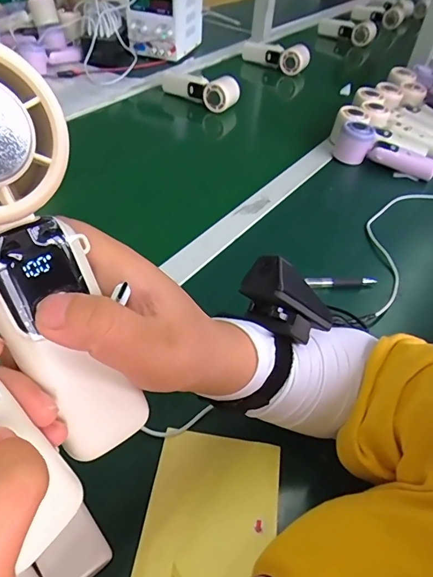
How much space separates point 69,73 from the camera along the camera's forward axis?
2.983 feet

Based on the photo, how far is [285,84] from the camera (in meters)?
1.098

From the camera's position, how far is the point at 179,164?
1020 mm

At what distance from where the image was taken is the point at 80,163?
1123 mm

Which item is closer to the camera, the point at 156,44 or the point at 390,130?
the point at 390,130

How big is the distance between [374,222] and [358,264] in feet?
0.233

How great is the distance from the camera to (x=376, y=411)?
28.2 centimetres

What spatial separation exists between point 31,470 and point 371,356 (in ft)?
0.857

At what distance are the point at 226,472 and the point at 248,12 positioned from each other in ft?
4.629

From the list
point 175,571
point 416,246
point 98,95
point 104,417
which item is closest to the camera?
point 104,417

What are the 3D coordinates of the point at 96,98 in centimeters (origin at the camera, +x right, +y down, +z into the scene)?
(-24.8, -39.2, 86.7)

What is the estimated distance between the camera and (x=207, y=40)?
1269 millimetres

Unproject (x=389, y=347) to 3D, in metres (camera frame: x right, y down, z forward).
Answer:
(0.131, 0.045, 0.317)

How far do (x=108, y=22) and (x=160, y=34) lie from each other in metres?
0.123

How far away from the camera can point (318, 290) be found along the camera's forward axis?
0.509 metres

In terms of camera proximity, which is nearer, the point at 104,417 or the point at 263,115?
the point at 104,417

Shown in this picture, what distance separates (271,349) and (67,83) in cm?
86.6

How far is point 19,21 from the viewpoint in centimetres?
98.6

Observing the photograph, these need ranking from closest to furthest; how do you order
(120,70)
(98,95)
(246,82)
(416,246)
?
(416,246)
(98,95)
(120,70)
(246,82)

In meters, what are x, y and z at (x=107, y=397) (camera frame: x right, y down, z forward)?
(-0.048, 0.049, 0.184)

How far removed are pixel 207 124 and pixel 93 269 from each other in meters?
0.788

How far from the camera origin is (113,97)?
86.8 centimetres
